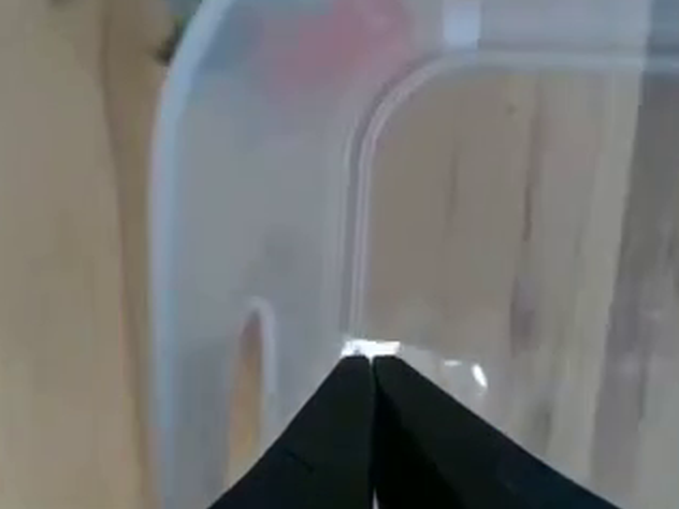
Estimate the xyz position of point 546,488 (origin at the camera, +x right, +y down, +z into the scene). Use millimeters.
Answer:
(19, 22, 66)

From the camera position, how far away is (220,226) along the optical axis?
128mm

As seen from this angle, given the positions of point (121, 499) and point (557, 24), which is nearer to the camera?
point (557, 24)

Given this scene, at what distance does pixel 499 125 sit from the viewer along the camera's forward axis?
0.394 feet

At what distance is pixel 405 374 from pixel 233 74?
2.38 inches

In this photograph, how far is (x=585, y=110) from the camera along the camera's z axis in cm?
11.9

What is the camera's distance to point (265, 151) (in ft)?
0.41

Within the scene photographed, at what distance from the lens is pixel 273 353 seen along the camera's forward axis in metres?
0.13

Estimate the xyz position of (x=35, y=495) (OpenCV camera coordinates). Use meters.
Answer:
(-0.067, 0.053, 0.148)

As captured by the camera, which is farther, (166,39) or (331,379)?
(166,39)

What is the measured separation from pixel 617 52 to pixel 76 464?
0.13 meters

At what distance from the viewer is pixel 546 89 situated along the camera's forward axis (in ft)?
0.39

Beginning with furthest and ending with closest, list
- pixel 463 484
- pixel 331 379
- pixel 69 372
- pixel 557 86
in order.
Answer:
pixel 69 372 → pixel 557 86 → pixel 331 379 → pixel 463 484

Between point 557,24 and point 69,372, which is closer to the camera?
point 557,24

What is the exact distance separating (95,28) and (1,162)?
0.03 m

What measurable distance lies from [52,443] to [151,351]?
0.03 meters

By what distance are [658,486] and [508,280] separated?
2.04 inches

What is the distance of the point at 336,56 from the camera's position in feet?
0.39

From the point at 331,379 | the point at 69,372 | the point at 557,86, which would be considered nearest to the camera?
the point at 331,379

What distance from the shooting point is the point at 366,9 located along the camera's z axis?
0.12 metres

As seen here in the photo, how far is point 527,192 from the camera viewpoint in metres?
0.12

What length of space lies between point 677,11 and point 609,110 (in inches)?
0.72

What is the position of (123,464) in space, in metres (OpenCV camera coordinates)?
(-0.045, 0.044, 0.142)
